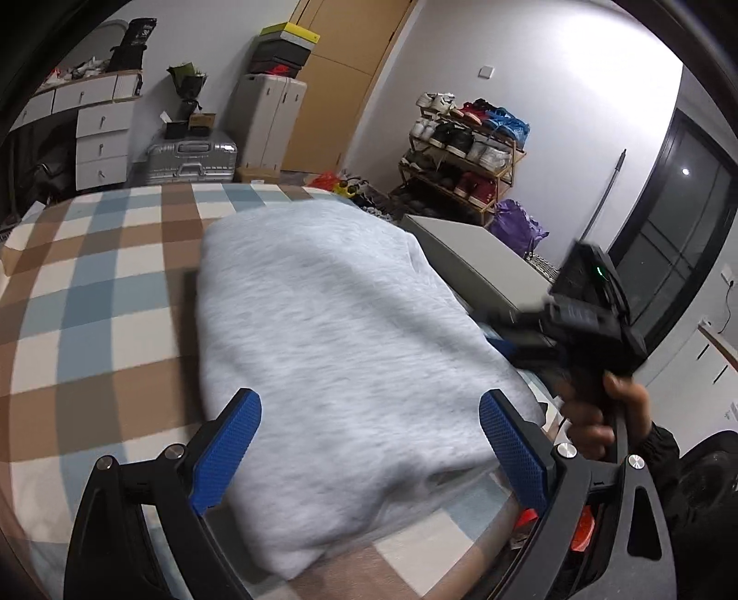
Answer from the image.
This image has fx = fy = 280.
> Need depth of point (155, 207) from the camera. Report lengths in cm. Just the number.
33.2
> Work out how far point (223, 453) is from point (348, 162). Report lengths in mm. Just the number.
2574
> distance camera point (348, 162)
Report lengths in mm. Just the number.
2239
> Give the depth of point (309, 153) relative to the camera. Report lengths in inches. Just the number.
77.1
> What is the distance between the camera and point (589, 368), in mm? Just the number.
172
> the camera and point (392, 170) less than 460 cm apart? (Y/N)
Y
